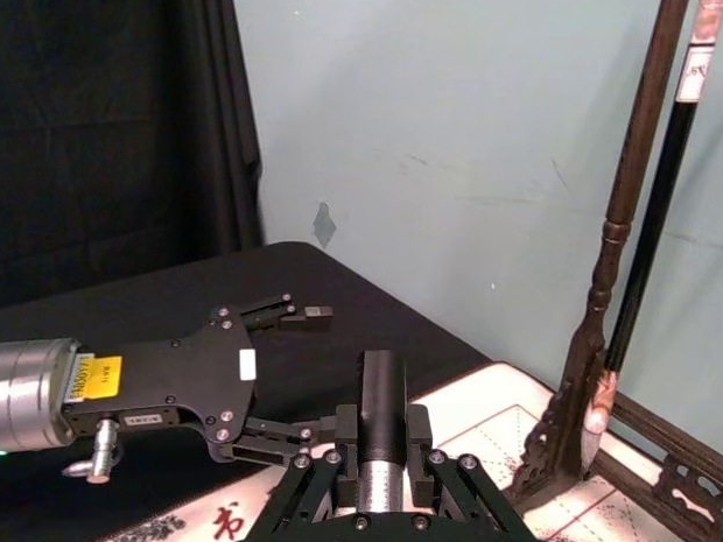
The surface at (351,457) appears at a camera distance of 14.6cm.
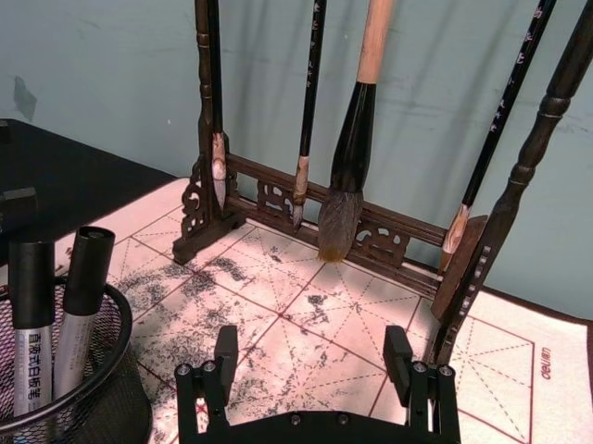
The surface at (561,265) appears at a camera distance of 33.0cm.
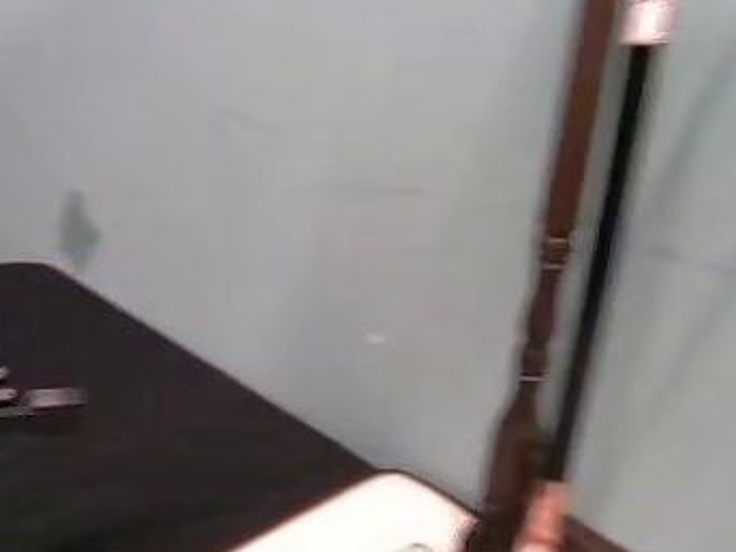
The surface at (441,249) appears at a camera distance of 43.1cm.
